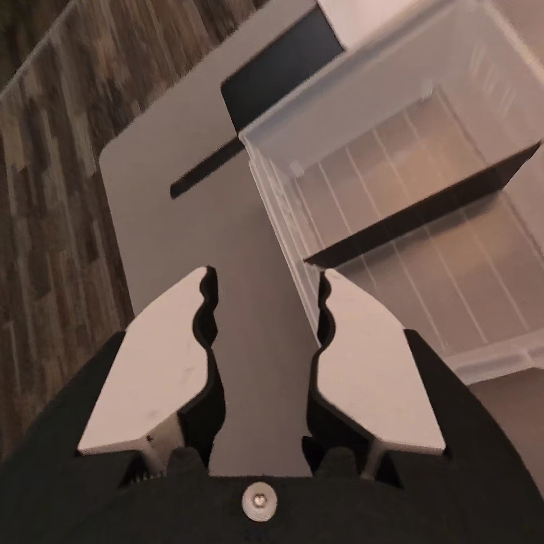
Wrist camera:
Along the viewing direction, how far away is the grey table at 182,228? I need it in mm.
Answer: The distance from the camera to the grey table at 182,228 is 465 mm.
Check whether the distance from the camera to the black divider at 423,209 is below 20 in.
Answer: yes
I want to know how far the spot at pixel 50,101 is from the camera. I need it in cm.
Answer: The spot at pixel 50,101 appears at a camera distance of 212 cm.
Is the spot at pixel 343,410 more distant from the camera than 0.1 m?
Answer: no
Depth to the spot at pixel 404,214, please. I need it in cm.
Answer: The spot at pixel 404,214 appears at a camera distance of 27 cm.
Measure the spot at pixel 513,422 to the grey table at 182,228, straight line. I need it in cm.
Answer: The actual distance between the spot at pixel 513,422 and the grey table at 182,228 is close to 45 cm.
